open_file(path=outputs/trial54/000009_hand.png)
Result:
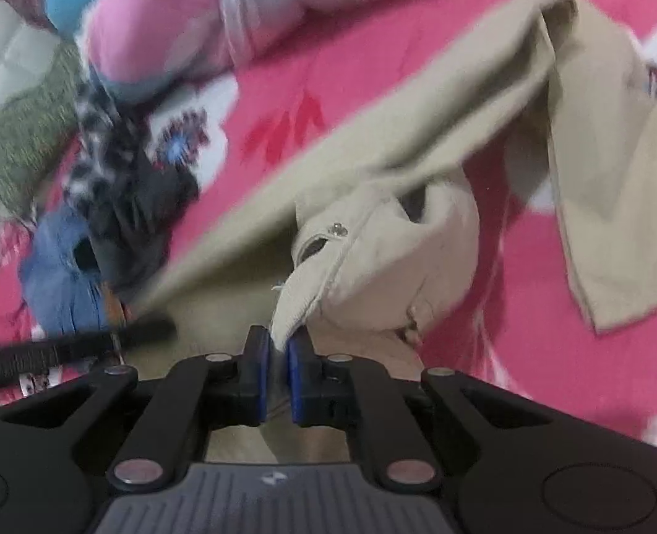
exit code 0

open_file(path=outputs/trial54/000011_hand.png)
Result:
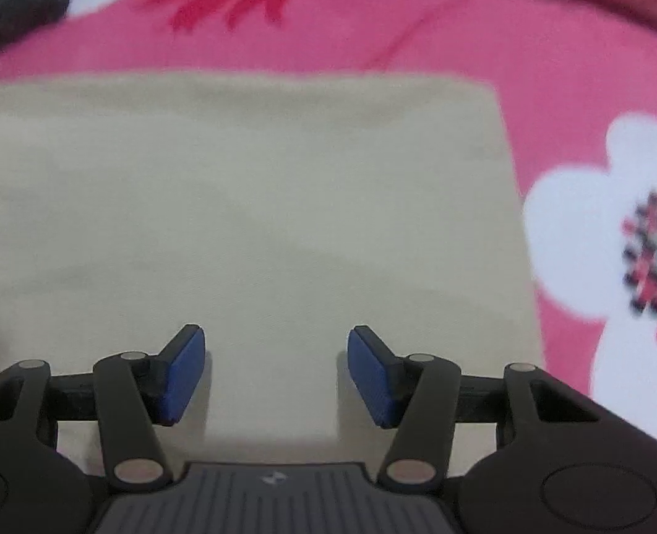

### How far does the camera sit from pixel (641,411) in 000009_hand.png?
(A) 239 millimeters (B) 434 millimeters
(A) 239 millimeters

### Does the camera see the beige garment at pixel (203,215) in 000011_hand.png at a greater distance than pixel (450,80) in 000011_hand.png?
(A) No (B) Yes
(A) No

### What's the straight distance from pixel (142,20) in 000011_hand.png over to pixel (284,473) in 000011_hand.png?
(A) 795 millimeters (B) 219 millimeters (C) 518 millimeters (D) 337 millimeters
(D) 337 millimeters

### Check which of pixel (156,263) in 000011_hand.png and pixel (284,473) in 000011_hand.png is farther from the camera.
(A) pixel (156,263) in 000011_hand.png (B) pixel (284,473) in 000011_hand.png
(A) pixel (156,263) in 000011_hand.png

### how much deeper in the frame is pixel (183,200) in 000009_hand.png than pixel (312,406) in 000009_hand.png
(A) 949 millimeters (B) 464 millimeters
(B) 464 millimeters

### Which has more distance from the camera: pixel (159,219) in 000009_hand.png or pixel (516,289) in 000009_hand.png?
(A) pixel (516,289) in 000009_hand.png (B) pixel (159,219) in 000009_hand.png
(B) pixel (159,219) in 000009_hand.png

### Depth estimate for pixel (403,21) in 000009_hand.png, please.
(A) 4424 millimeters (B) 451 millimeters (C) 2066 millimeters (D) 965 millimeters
(B) 451 millimeters

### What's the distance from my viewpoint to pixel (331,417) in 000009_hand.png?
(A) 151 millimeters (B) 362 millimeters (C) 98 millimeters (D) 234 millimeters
(C) 98 millimeters

